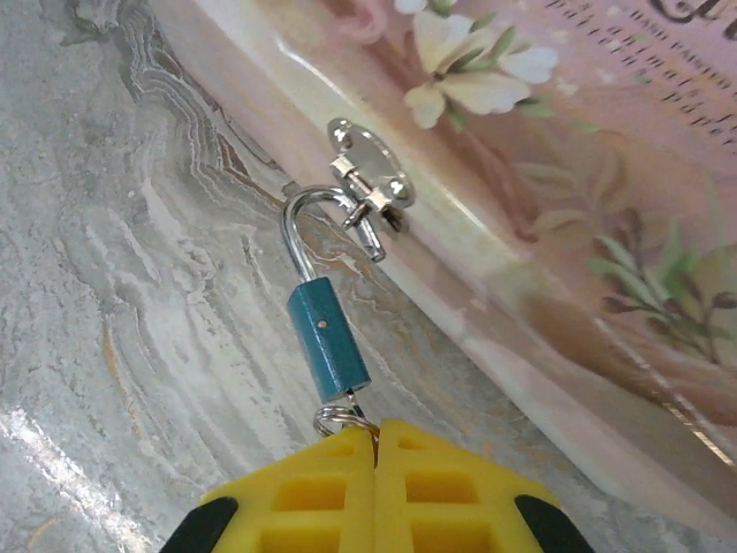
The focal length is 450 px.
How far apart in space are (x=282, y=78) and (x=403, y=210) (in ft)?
0.12

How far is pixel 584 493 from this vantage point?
0.483 ft

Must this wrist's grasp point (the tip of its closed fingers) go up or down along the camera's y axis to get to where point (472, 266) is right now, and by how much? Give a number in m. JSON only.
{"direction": "up", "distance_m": 0.037}

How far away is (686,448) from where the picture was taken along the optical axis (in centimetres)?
7.8

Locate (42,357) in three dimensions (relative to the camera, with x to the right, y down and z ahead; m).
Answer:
(-0.110, 0.027, 0.149)

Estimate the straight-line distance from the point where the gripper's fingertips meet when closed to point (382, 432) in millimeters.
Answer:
10

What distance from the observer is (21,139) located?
0.17m

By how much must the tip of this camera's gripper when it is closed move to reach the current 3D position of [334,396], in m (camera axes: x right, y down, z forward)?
(-0.008, -0.011, -0.001)

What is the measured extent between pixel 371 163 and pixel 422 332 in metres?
0.08

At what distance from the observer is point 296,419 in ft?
0.49

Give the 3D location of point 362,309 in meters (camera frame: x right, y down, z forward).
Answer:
(-0.003, 0.011, 0.159)

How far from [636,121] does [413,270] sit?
59 mm

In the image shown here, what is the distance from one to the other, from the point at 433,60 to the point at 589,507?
145mm

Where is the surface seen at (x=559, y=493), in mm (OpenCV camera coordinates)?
(62, 71, 147)

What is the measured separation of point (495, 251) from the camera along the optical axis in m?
0.08

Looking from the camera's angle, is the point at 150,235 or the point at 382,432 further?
the point at 150,235

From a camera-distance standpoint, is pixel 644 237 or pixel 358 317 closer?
pixel 644 237

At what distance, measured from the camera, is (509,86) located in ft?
0.28

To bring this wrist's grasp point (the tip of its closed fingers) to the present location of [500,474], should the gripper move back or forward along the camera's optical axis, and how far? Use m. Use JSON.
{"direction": "back", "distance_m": 0.024}

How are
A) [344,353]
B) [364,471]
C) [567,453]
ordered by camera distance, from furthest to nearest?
1. [567,453]
2. [344,353]
3. [364,471]

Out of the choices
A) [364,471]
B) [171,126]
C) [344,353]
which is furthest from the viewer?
[171,126]

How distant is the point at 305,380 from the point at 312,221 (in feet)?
0.19

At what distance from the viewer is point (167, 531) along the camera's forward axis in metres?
0.14

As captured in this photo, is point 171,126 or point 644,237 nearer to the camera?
point 644,237

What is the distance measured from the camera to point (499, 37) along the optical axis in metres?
0.09

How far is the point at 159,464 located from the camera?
0.469 ft

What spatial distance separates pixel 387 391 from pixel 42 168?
0.15 meters
